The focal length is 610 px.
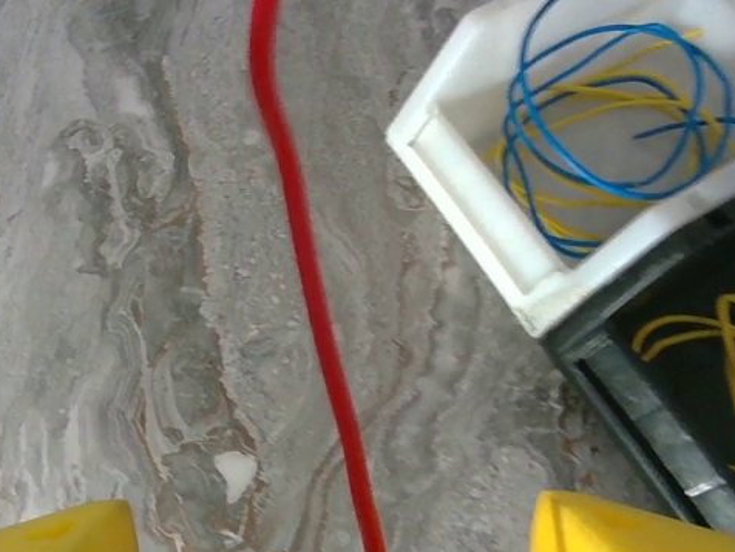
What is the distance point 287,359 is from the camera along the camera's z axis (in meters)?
0.28

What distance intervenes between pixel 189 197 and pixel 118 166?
0.160 ft

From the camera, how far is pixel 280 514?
25.0 cm

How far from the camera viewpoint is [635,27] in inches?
11.46

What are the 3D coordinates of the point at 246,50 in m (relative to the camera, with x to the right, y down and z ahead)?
(-0.073, -0.135, 0.363)

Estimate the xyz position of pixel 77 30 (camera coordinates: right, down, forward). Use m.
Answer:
(-0.185, -0.157, 0.376)

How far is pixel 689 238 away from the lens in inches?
8.29

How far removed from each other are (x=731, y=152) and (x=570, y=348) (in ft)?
0.45

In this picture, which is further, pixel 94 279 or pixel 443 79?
pixel 94 279

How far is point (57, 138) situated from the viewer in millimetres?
340

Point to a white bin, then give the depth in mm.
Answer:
(473, 158), 267 mm

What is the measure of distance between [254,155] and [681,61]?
22.8 cm

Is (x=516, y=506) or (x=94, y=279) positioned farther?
(x=94, y=279)

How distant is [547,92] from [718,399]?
164mm

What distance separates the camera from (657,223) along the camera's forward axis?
215 mm

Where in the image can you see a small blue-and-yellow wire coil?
(621, 96)

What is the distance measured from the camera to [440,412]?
267 millimetres

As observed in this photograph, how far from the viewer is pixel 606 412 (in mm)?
231

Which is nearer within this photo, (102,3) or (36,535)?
(36,535)
